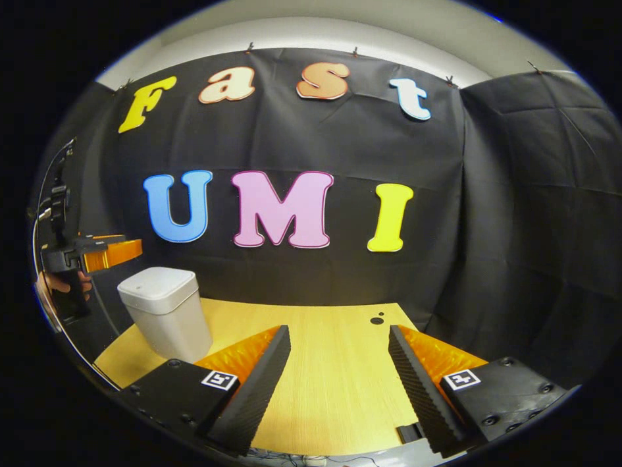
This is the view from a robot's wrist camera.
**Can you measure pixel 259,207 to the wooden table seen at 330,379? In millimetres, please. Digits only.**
661

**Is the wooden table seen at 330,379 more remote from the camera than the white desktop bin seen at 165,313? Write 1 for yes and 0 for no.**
1

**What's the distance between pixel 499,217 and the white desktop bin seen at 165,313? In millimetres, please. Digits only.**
1170

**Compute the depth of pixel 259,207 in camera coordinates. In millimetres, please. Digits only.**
725

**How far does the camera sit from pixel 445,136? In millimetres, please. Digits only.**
679

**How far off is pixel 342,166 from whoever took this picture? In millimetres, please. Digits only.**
706

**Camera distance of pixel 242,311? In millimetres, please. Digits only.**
811

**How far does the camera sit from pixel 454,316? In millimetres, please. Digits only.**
775

